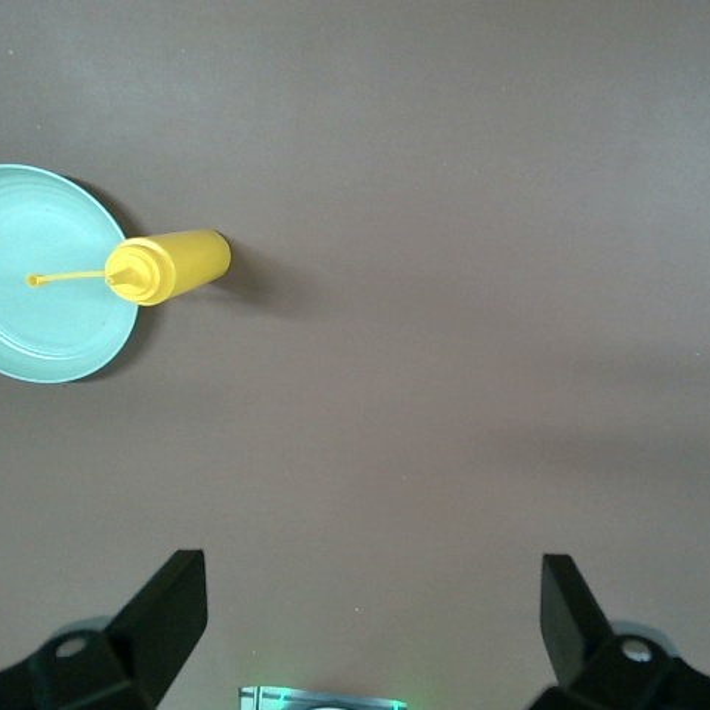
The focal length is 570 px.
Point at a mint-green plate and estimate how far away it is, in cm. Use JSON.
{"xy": [14, 221], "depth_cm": 52.1}
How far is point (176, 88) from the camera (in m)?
0.493
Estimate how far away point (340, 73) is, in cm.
48.8
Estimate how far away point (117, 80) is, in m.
0.493
